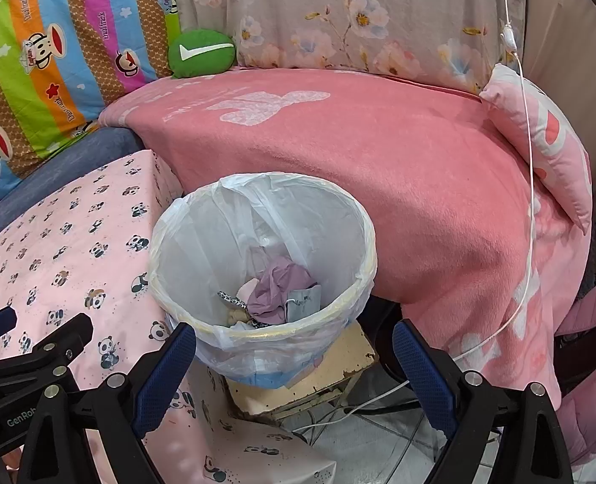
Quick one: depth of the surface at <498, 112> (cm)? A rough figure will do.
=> 35
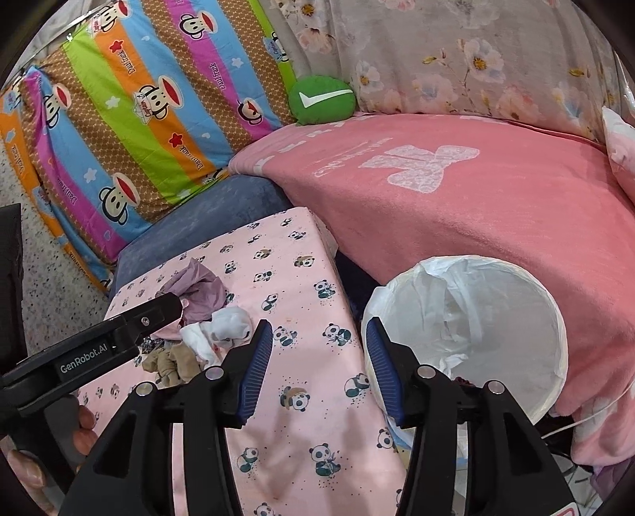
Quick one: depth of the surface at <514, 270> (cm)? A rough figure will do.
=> 25
